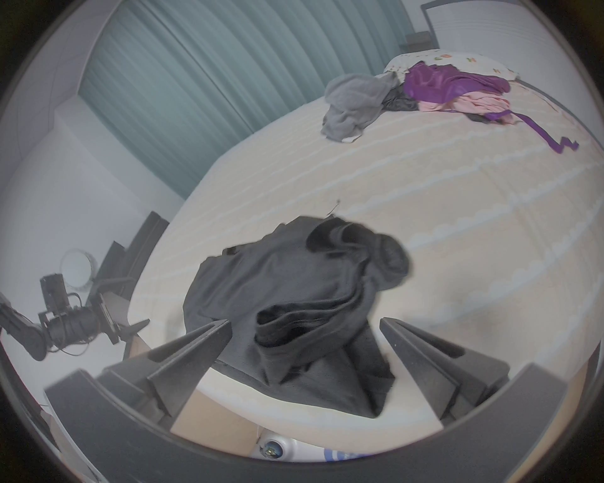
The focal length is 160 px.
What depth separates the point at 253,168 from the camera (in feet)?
1.756

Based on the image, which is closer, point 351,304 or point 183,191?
point 351,304

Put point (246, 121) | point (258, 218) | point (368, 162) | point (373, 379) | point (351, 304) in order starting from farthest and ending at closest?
point (246, 121) → point (258, 218) → point (368, 162) → point (351, 304) → point (373, 379)

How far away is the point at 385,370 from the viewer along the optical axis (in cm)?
9.9

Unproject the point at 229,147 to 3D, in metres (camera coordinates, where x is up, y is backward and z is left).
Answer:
(1.025, -1.535, 0.784)

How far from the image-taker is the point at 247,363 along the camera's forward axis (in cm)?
13.5

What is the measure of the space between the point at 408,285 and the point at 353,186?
165mm

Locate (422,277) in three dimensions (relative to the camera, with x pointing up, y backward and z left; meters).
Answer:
(-0.033, -0.129, -0.112)

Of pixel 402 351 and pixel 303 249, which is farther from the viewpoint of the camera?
pixel 303 249

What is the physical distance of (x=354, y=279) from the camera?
147 millimetres

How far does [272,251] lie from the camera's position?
0.208m

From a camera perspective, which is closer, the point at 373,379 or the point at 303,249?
the point at 373,379

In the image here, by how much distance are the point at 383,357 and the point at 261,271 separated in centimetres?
16.0

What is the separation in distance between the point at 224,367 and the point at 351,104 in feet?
1.765

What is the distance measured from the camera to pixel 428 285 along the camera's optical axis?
122mm

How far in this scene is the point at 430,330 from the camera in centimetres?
10.3

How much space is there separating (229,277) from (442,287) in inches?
9.84

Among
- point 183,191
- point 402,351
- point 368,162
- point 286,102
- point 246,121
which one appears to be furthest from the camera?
point 183,191

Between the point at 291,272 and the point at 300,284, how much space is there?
0.020 meters

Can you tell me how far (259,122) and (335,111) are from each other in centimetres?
140.3

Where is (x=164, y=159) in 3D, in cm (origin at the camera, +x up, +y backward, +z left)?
(105.9, -156.2, 177.2)

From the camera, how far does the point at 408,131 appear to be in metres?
0.251

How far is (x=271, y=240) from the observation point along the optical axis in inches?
8.65
